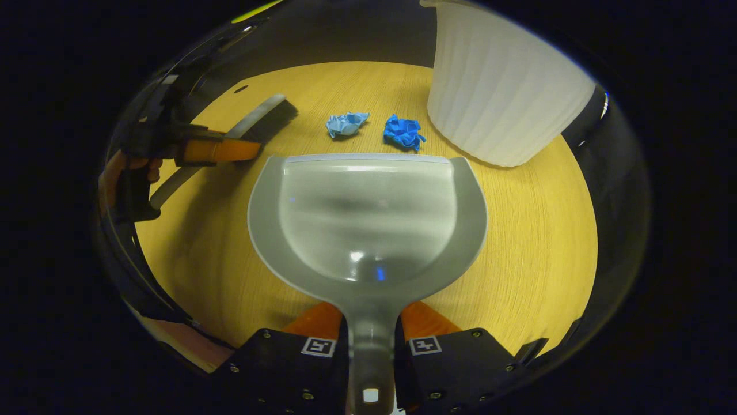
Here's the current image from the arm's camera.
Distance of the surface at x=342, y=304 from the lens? 4.3 inches.
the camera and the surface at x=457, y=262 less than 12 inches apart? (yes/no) Yes.
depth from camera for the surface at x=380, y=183 6.9 inches.
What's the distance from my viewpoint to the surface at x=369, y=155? 7.1 inches.
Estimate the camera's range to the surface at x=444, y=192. 6.8 inches.
